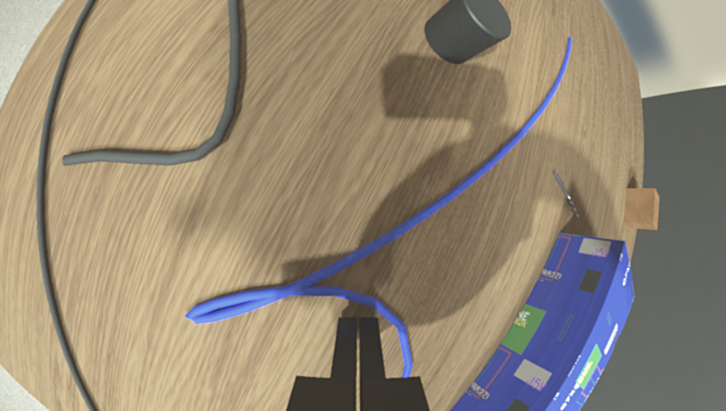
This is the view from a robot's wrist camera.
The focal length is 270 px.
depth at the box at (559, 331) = 132 millimetres
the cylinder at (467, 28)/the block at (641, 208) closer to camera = the cylinder
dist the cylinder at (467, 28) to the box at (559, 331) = 188 millimetres
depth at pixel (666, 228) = 287 millimetres
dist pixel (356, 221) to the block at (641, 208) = 392 millimetres
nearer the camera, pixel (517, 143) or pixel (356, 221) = pixel (356, 221)
